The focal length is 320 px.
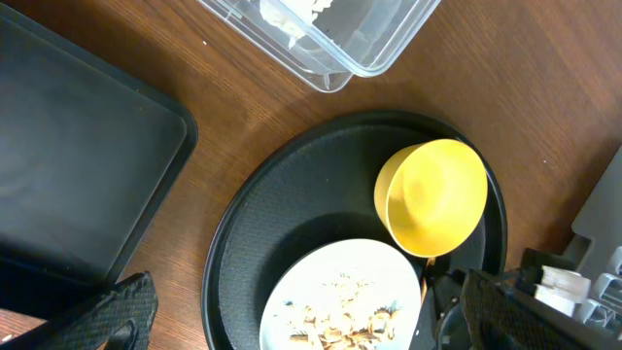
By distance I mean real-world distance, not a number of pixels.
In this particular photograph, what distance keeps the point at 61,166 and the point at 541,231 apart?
1.864 feet

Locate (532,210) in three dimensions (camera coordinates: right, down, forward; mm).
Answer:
(303, 47, 430)

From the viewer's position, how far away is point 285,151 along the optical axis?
29.9 cm

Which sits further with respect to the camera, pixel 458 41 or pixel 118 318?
pixel 458 41

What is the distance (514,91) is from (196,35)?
1.197 feet

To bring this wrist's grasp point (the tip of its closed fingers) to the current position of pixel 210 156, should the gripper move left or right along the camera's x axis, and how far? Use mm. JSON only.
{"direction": "left", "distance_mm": 90}

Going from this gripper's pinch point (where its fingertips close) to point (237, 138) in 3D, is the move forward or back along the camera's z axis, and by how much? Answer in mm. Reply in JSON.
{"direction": "forward", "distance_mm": 194}

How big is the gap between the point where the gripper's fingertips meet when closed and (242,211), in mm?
216

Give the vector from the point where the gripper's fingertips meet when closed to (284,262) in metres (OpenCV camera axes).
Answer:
(-0.027, 0.055, 0.230)

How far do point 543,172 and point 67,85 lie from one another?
0.54 meters

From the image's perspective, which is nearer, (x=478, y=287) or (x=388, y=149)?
(x=478, y=287)

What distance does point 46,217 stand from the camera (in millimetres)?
252

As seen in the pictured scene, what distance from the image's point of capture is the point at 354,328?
1.164 ft

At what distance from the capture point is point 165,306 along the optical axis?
0.30 m

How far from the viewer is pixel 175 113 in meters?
0.27

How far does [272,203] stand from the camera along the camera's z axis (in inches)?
12.17

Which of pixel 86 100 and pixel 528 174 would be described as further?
pixel 528 174

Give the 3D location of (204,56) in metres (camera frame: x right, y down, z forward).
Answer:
(-0.092, -0.102, 0.268)

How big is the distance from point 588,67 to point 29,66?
60.8 cm

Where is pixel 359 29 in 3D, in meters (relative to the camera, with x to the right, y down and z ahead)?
(0.045, -0.140, 0.302)

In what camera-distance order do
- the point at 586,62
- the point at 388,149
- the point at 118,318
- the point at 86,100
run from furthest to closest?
the point at 586,62
the point at 388,149
the point at 86,100
the point at 118,318

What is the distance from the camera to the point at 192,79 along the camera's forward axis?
0.880 feet

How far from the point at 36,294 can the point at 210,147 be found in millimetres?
177

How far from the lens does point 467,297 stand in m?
0.09

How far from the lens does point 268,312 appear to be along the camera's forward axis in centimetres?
32.0

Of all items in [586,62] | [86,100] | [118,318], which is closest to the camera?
[118,318]

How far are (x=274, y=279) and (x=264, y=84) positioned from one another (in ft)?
0.64
